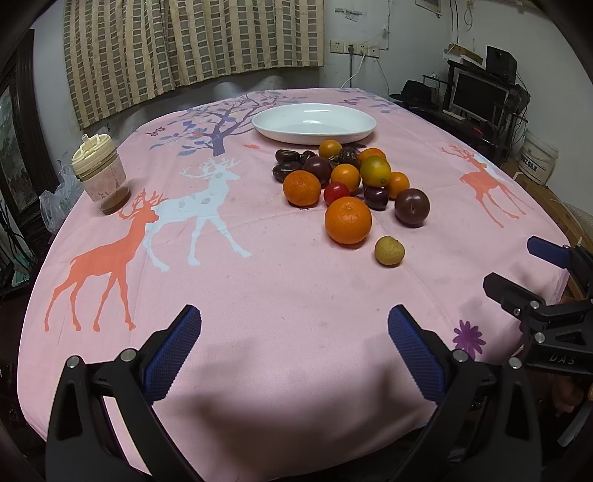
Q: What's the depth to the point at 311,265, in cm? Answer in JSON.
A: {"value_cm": 20.0}
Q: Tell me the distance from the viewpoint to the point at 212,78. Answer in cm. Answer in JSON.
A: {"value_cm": 90.6}
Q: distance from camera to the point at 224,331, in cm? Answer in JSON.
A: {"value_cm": 15.8}
